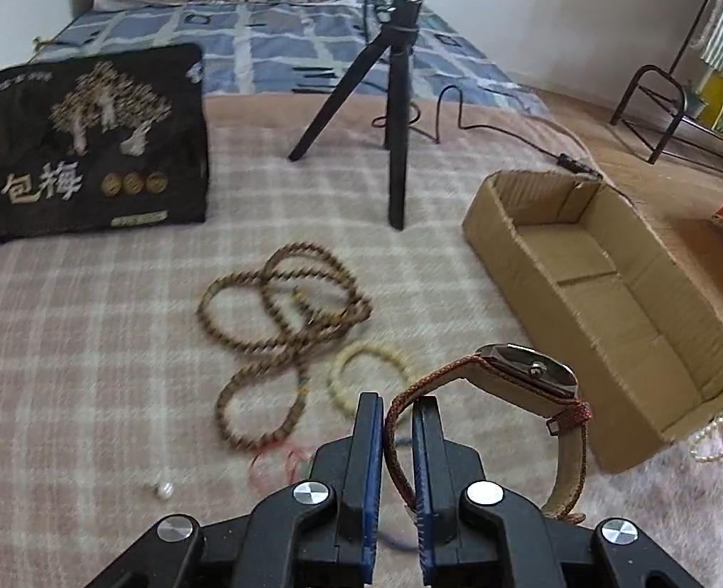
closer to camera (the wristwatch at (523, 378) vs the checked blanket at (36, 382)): The wristwatch
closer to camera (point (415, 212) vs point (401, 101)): Point (401, 101)
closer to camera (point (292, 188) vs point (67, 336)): Point (67, 336)
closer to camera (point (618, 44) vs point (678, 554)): Point (678, 554)
